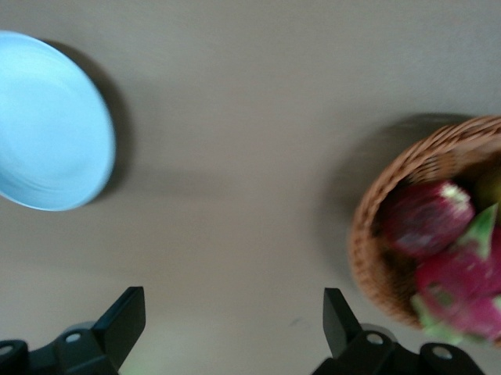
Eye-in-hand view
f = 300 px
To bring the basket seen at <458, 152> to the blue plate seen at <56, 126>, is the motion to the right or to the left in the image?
left

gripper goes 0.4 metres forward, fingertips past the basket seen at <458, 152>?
Yes

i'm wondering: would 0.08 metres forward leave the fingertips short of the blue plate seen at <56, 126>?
Yes

